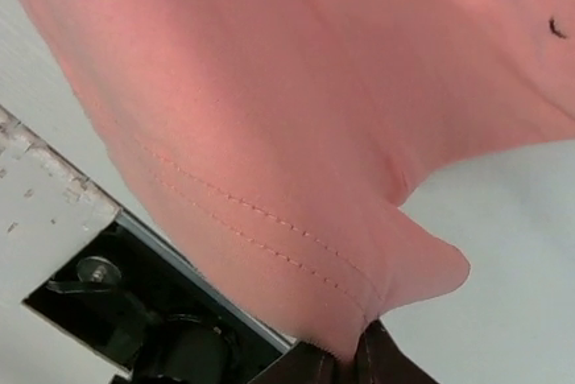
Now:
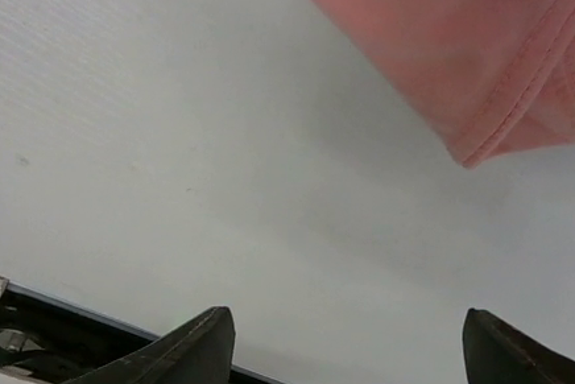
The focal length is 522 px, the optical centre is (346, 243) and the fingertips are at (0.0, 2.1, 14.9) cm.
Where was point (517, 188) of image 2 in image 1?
[556, 172]
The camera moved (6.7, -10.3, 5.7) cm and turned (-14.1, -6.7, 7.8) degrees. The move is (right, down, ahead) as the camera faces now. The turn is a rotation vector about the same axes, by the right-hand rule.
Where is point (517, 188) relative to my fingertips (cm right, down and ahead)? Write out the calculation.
Same point in image 1: (556, 172)
Lens distortion: small
Corrected for the turn = (556, 172) rotated by (14.1, 6.7, -7.8) degrees = (628, -12)
Disparity in y = -12 - 188 = -200 px
Pixels from centre = -12 - 243 = -255 px
Depth = (focal length * move down - pixels from centre * move ahead) / disparity = (522 * (-10.3) - (-255) * 5.7) / (-200) = (-5376.6 - (-1453.5)) / (-200) = -3923.1 / (-200) = 19.6 cm
Right of the camera = (x - centre x) * depth / focal length = (517 - 346) * 19.6 / 522 = 6.4 cm
Down from the camera = (y - centre y) * depth / focal length = (188 - 243) * 19.6 / 522 = -2.1 cm
From the fingertips = (right, down, depth) - fingertips = (6.4, -2.1, 19.6) - (0.0, 2.1, 14.9) = (6.4, -4.2, 4.7) cm
Would closing now pinch that exact spot? no
